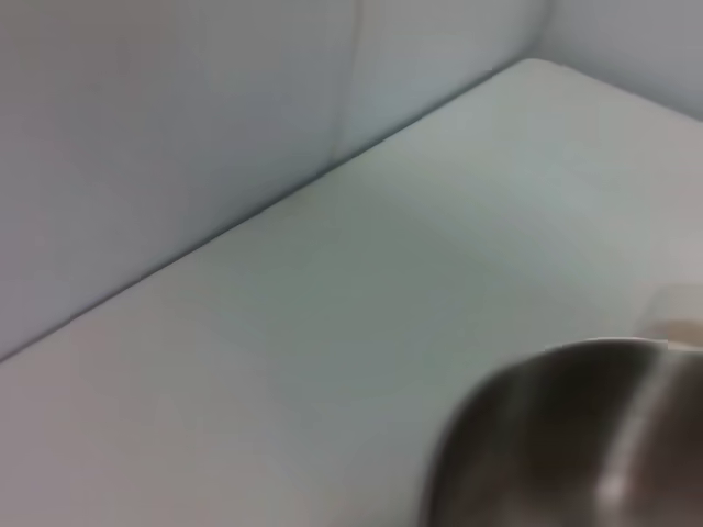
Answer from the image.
Query: Which sits further from the lens, the point at (209, 29) or the point at (337, 202)?
Result: The point at (337, 202).
Query: What's the depth of the point at (408, 214) in this frame in m?
Result: About 0.511 metres.
Query: The point at (210, 232) or the point at (96, 416), which one's closer?
Result: The point at (96, 416).
Query: What distance separates the point at (209, 29) from the point at (637, 217) in m?
Result: About 0.380 metres.
Query: Let me know whether the point at (515, 153) is farther from the camera than 0.76 metres.
Result: No.
